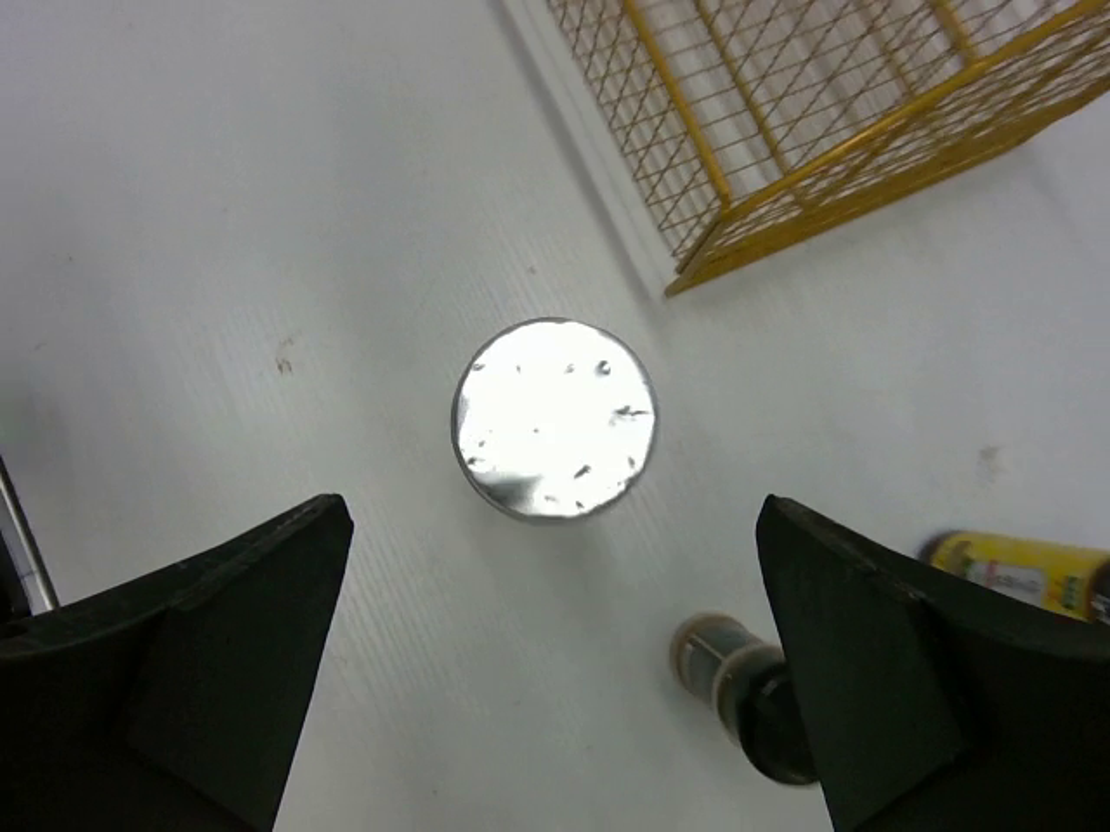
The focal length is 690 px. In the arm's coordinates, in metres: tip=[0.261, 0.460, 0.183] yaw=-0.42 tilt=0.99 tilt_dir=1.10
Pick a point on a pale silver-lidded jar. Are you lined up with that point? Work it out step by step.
Pale silver-lidded jar: at (552, 415)
Where the gripper would land, going straight down: (543, 508)
Offset right in the picture ≈ 0.002 m
Offset up in the picture ≈ 0.024 m
Picture right, in the arm's axes = (cos(yaw), sin(yaw)) = (cos(-0.42), sin(-0.42)) = (0.913, -0.408)
Picture up, in the arm's axes = (-sin(yaw), cos(yaw)) = (0.408, 0.913)
Move = offset right * picture right + offset up * picture up = 0.002 * (0.913, -0.408) + 0.024 * (0.408, 0.913) = (0.012, 0.021) m
New position = tip + move = (0.261, 0.460) + (0.012, 0.021) = (0.273, 0.481) m
Length of the move = sqrt(0.012^2 + 0.021^2) = 0.024 m
Lined up (within 0.02 m)? 0.024 >= 0.02, so no
